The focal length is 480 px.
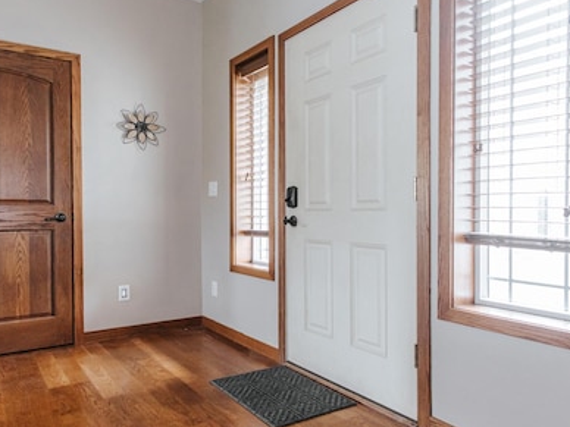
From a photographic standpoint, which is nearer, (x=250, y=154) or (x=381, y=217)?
(x=381, y=217)

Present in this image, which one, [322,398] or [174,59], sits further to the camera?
[174,59]

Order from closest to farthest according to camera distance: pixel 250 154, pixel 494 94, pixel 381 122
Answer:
1. pixel 494 94
2. pixel 381 122
3. pixel 250 154

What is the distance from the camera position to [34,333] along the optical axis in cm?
314

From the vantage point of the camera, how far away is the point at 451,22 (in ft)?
6.32

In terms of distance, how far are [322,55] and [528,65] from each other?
115 cm

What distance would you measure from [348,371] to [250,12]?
2.41 metres

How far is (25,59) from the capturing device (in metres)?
3.12

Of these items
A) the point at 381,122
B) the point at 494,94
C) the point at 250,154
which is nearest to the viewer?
the point at 494,94

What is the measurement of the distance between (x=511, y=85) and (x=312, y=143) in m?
1.13

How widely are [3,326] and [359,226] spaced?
2.39 metres

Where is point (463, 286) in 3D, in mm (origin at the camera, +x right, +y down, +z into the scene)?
(711, 295, 1941)

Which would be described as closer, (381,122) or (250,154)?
(381,122)

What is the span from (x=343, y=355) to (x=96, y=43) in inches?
108

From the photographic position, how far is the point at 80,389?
2.45 metres

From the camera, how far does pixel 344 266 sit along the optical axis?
2.47 meters

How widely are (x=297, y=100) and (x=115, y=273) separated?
1851 millimetres

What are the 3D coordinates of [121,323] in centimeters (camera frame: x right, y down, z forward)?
(-122, 82, 349)

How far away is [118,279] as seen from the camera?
3.48 meters

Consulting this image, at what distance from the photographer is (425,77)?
201 cm

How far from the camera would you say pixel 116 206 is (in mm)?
3486

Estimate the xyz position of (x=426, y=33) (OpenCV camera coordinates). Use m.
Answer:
(0.58, -0.74, 2.01)

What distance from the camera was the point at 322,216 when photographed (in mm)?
2632
